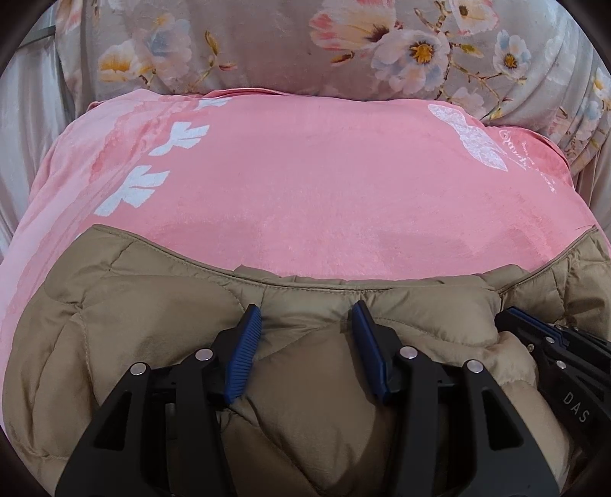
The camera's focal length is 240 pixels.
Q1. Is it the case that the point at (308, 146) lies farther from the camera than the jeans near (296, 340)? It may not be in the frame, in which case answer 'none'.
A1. none

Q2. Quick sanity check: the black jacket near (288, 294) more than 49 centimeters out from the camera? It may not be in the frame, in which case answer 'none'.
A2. none

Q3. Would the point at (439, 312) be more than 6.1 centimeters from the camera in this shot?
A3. Yes

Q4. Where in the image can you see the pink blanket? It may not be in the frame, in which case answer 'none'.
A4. (313, 172)

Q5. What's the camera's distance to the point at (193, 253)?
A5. 18.4 centimeters.

